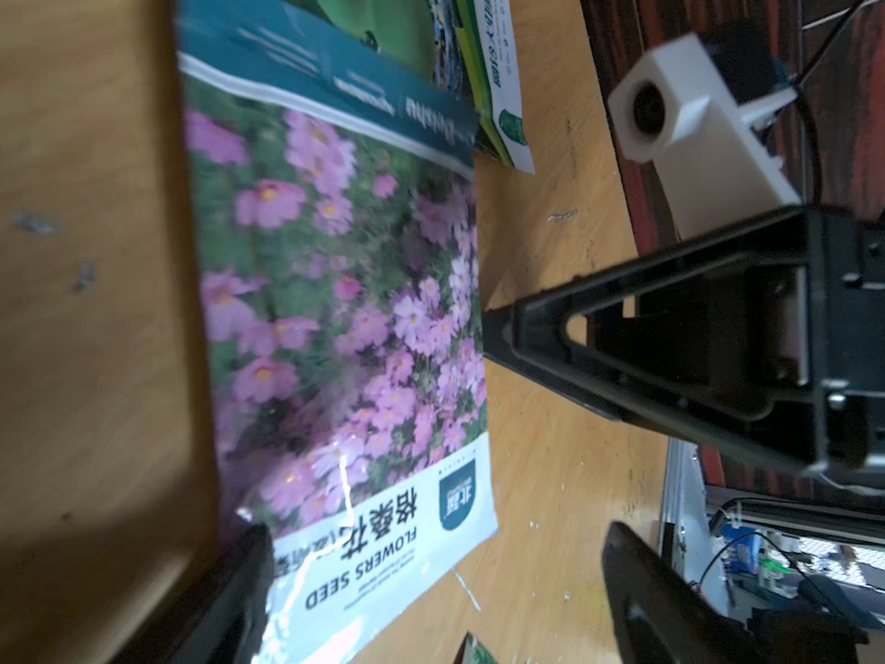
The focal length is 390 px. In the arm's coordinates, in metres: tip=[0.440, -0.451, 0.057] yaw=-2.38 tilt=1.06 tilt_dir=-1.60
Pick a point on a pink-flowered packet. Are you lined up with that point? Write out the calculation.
Pink-flowered packet: at (341, 327)
Spot straight below the gripper: (344, 518)
Error right in the image ≈ -0.008 m
Error up in the image ≈ 0.051 m
Image right, in the arm's axes = (cos(yaw), sin(yaw)) = (cos(-2.38), sin(-2.38)) = (-0.724, -0.690)
Image up, in the arm's axes = (-sin(yaw), cos(yaw)) = (0.690, -0.724)
Move = error right × image right + error up × image up = -0.008 × (-0.724, -0.690) + 0.051 × (0.690, -0.724) = (0.041, -0.031) m
Target = tip + move = (0.440, -0.451) + (0.041, -0.031) = (0.481, -0.482) m
Distance to move = √(0.041² + (-0.031)²) = 0.051 m
Lined up (within 0.02 m)? 0.051 ≥ 0.02, so no
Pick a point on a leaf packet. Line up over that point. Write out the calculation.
Leaf packet: at (376, 16)
Spot straight below the gripper: (344, 518)
Error right in the image ≈ -0.004 m
Error up in the image ≈ 0.151 m
Image right, in the arm's axes = (cos(yaw), sin(yaw)) = (cos(-2.38), sin(-2.38)) = (-0.724, -0.690)
Image up, in the arm's axes = (-sin(yaw), cos(yaw)) = (0.690, -0.724)
Move = error right × image right + error up × image up = -0.004 × (-0.724, -0.690) + 0.151 × (0.690, -0.724) = (0.107, -0.107) m
Target = tip + move = (0.440, -0.451) + (0.107, -0.107) = (0.547, -0.558) m
Distance to move = √(0.107² + (-0.107)²) = 0.151 m
Lined up before moving (within 0.02 m)? 0.151 ≥ 0.02, so no
